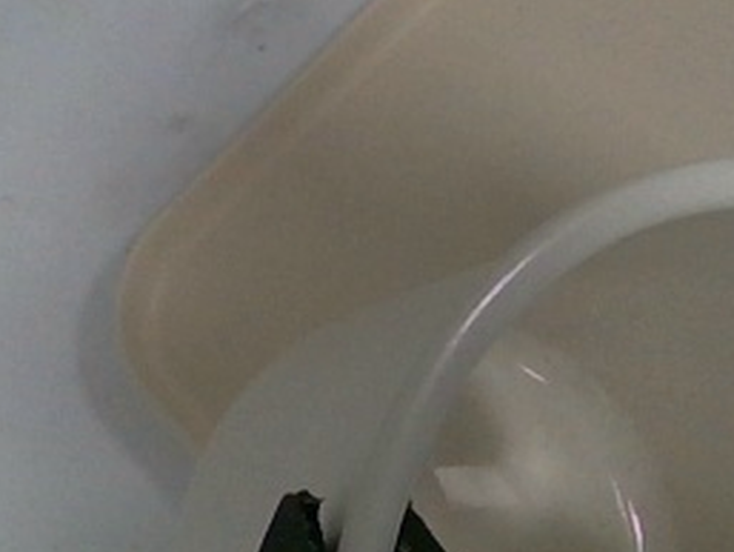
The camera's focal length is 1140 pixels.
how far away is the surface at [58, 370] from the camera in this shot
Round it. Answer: Approximately 30 centimeters
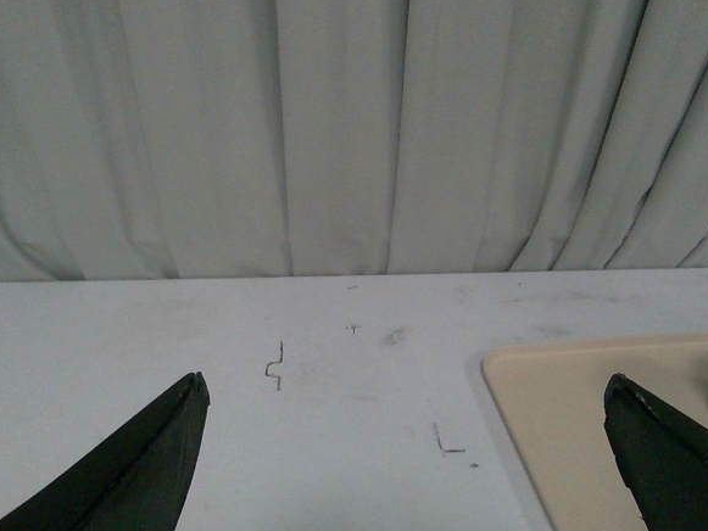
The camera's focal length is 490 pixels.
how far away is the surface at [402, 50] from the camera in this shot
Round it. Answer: Approximately 46 centimeters
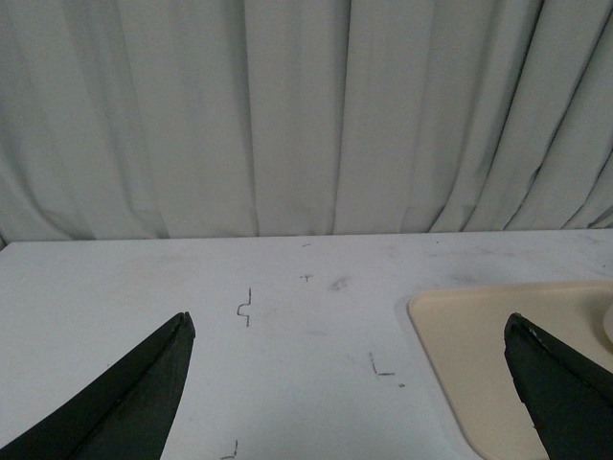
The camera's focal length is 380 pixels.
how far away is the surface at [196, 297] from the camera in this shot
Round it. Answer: Approximately 50 centimeters
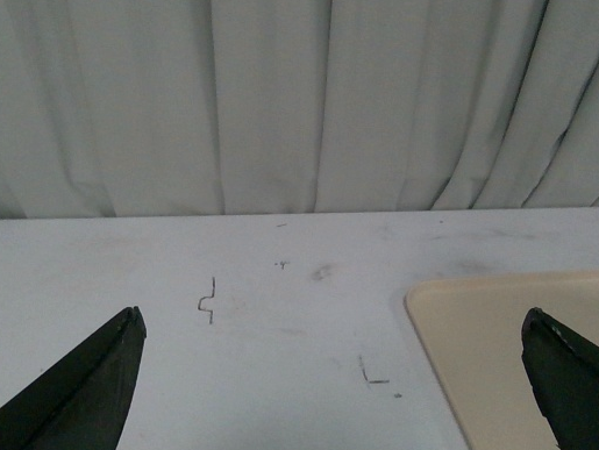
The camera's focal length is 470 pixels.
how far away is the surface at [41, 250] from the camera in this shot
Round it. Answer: Approximately 55 centimeters
